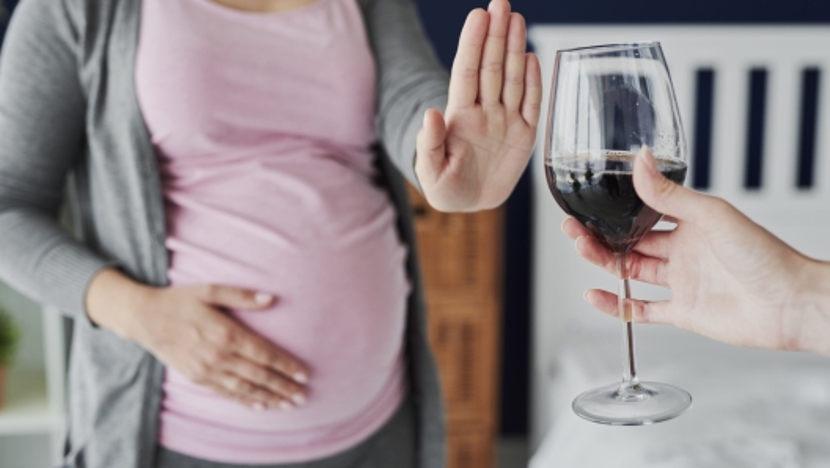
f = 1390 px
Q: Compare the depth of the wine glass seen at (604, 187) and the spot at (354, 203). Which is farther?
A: The spot at (354, 203), it's more distant.
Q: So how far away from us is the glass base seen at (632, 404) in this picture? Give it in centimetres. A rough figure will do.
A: Around 81 centimetres.
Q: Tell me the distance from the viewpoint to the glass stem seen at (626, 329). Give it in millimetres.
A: Around 808 millimetres.
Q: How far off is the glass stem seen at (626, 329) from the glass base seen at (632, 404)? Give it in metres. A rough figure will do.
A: Straight line: 0.04 metres.
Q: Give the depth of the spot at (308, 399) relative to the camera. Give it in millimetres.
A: The spot at (308, 399) sits about 1063 millimetres away.
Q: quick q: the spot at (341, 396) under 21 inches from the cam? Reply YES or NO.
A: NO
